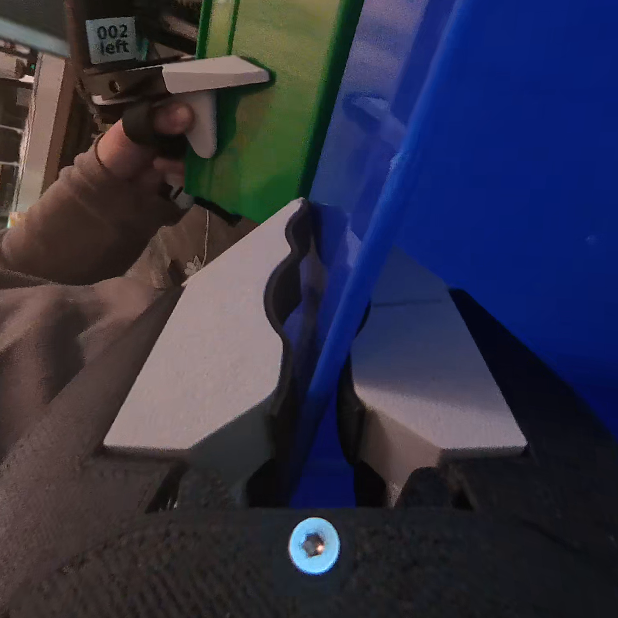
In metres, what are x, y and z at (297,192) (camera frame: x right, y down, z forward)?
(-0.006, -0.073, 0.257)

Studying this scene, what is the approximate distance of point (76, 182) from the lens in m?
0.335

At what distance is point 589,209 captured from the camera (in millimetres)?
178

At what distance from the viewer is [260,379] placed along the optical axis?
78mm

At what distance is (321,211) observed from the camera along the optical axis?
0.388ft

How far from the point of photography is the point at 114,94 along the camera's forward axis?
27.0cm

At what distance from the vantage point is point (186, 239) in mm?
2402

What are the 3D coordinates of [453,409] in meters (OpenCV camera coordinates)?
(0.023, 0.015, 0.073)

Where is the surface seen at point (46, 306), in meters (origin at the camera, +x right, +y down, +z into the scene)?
(-0.170, -0.006, 0.292)

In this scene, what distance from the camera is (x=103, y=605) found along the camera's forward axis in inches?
2.03

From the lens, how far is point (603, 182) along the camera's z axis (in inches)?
6.75

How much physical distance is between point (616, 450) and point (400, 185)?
5.0 centimetres

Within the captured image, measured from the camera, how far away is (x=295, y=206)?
12.1 cm
